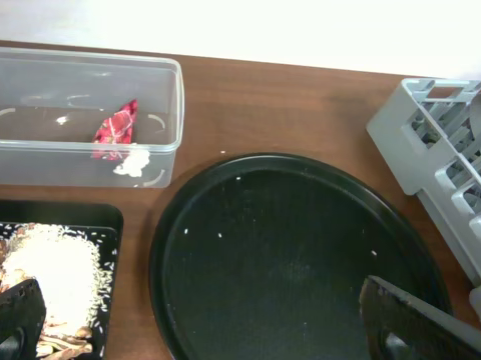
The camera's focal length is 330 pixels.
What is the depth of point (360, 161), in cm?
55.5
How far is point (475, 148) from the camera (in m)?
0.49
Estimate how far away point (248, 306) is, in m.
0.38
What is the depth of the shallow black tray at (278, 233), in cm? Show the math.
Real size ≈ 36.8 cm
Opposite edges: (151, 256), (429, 256)
Size in the image = 429 − 151 = 278 px
Depth = focal length × real size / size in the image = 330 × 36.8 / 278 = 43.7 cm
